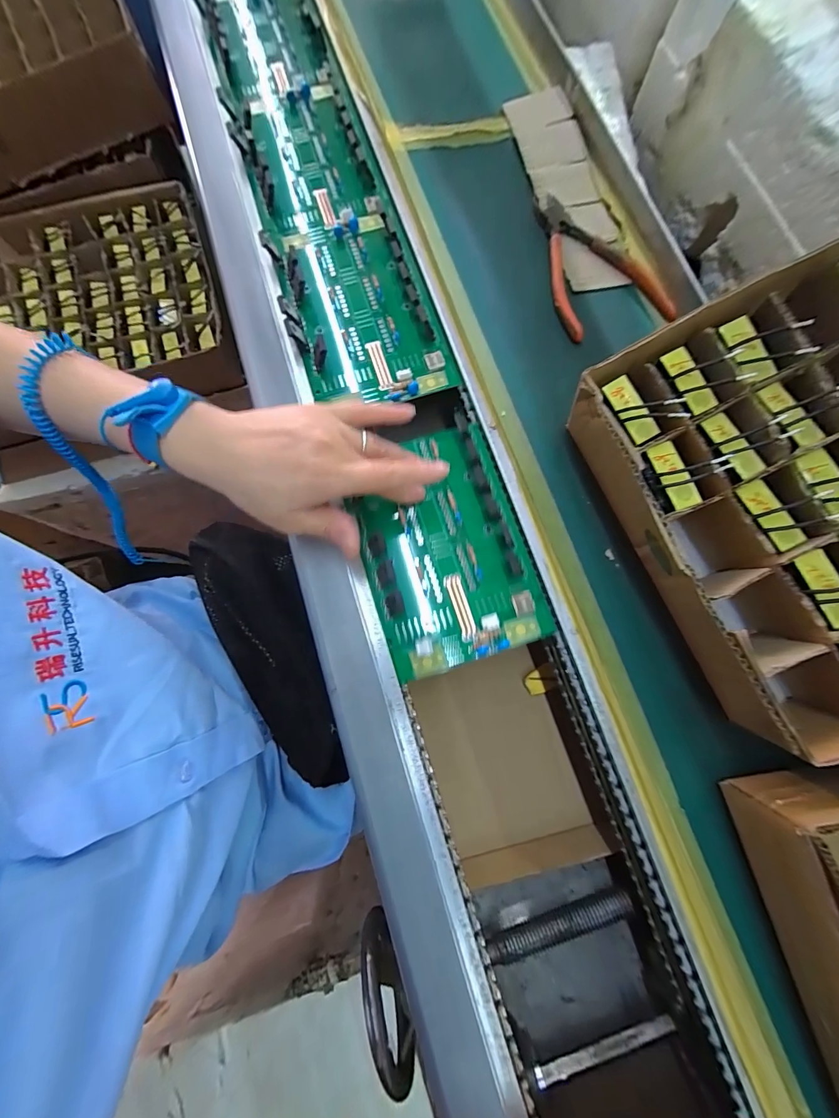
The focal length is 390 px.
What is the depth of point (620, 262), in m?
0.343
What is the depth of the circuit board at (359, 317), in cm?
33.8
